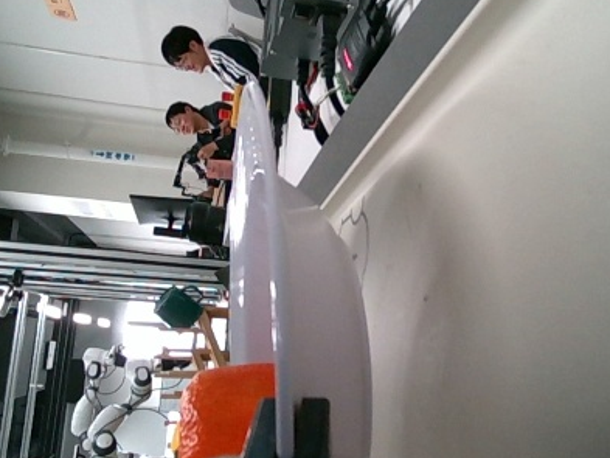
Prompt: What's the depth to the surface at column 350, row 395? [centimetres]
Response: Estimated at 17.0cm.

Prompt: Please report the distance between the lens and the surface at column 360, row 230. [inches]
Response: It's roughly 13.4in from the lens.

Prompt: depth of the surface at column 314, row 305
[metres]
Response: Somewhere near 0.171m.

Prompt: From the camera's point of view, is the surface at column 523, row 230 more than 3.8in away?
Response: yes

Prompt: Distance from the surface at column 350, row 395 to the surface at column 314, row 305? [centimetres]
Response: About 2.7cm.

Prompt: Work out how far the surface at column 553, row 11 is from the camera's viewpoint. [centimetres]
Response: Depth: 16.0cm.

